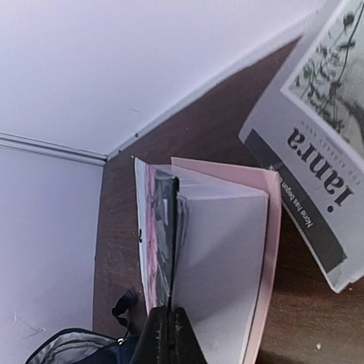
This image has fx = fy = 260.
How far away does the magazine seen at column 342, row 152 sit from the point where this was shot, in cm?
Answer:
About 14.8 centimetres from the camera.
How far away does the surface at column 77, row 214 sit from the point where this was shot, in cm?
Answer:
About 68.7 centimetres from the camera.
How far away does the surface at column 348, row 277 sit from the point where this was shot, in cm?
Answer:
About 12.7 centimetres from the camera.
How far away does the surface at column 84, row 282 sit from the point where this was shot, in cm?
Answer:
About 65.7 centimetres from the camera.
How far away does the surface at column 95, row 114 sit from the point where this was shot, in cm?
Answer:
About 49.0 centimetres from the camera.
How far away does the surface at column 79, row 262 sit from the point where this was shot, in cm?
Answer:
About 66.4 centimetres from the camera.
